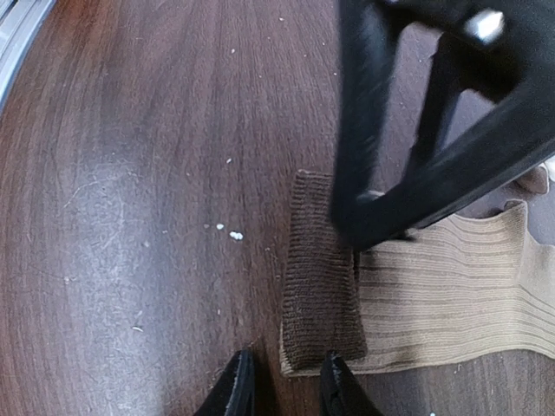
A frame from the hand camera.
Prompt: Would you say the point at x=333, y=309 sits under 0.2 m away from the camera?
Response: Yes

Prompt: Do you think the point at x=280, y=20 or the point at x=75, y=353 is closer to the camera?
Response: The point at x=75, y=353

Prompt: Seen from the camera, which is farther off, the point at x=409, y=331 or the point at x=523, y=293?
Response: The point at x=523, y=293

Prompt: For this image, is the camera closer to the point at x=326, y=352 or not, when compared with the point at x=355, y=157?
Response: No

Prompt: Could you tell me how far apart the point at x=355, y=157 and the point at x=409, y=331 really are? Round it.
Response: Around 0.08 m

